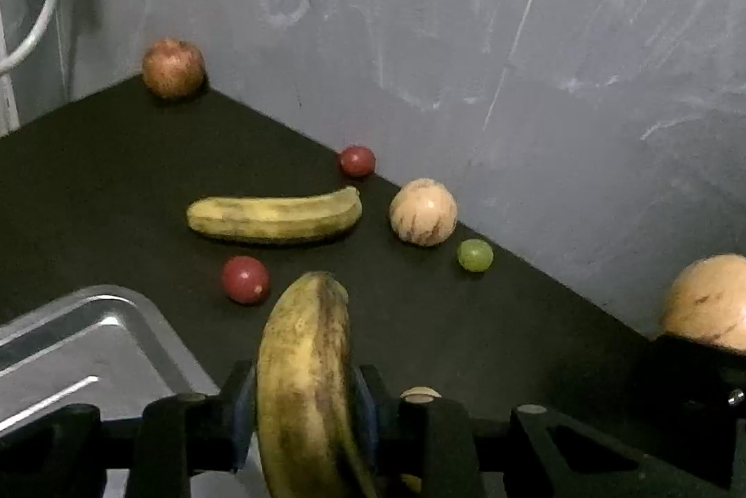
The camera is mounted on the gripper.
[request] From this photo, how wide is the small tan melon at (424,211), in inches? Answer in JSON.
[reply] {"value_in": 2.0}
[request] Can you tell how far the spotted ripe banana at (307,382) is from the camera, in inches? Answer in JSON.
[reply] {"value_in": 5.7}
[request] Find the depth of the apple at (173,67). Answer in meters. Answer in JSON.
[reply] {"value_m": 0.462}
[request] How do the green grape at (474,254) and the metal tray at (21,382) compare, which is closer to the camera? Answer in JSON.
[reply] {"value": "metal tray"}
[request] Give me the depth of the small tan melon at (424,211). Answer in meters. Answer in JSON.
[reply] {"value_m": 0.374}
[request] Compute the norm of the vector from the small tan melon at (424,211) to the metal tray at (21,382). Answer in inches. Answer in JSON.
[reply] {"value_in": 11.7}
